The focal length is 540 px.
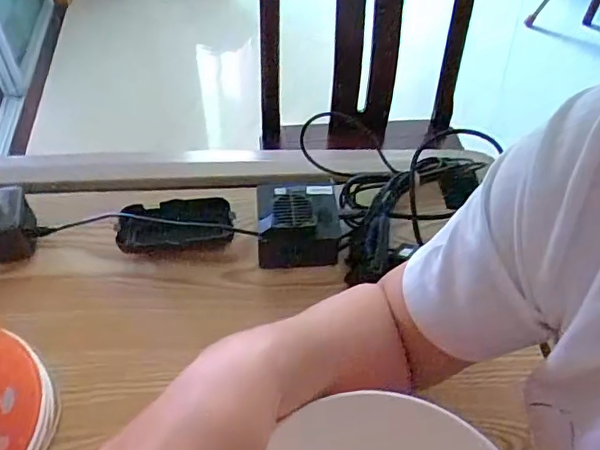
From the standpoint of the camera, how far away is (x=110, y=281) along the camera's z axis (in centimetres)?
50.7

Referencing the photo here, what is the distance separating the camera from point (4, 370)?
0.359 meters

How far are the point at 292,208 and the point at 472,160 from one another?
241 mm

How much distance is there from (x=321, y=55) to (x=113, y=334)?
1142 mm

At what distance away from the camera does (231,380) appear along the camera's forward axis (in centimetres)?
23.9

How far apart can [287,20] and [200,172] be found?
71.0cm

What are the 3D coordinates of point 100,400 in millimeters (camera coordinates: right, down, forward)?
(-162, 142, 435)

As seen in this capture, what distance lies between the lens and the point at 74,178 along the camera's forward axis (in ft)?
1.929

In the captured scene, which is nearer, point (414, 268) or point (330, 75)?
point (414, 268)

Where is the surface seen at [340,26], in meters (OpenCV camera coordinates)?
(0.078, -0.383, 1.039)

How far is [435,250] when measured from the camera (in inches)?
13.72

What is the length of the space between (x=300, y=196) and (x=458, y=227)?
213 millimetres

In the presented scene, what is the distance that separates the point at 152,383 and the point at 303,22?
103.4 centimetres

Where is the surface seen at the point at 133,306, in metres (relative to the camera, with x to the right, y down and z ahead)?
(-0.152, 0.074, 0.489)

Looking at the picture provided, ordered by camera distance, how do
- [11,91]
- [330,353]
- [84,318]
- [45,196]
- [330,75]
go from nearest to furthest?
[330,353] < [84,318] < [45,196] < [330,75] < [11,91]

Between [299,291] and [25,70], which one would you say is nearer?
[299,291]

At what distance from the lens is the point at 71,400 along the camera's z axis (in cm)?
43.2

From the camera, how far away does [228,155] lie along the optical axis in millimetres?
631

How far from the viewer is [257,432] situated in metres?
0.228

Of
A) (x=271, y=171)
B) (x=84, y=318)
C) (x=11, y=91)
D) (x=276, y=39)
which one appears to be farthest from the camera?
(x=11, y=91)

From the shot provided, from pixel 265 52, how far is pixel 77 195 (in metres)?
0.742

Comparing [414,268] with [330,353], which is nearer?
[330,353]

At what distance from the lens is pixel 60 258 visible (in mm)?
513
